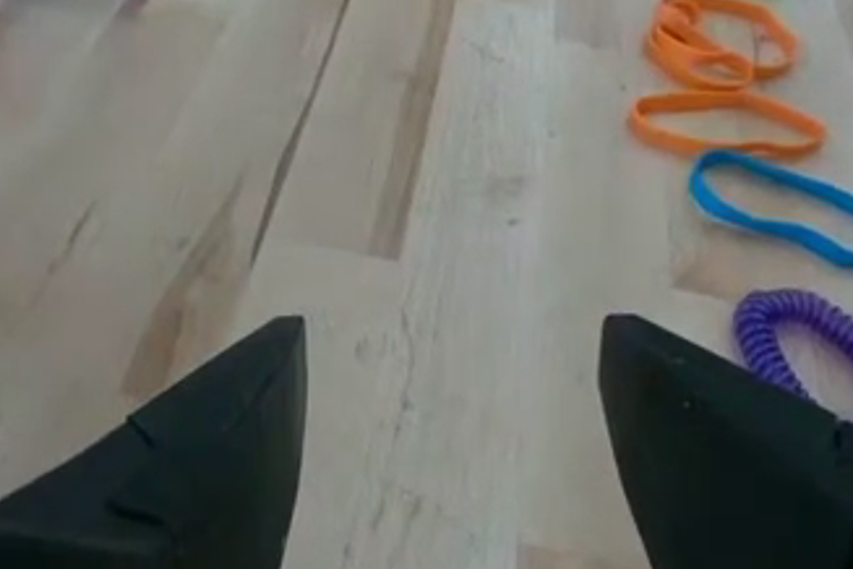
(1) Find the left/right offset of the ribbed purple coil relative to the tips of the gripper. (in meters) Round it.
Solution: Probably 0.11 meters right.
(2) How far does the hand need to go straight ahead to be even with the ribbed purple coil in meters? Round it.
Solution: Something like 0.14 meters.
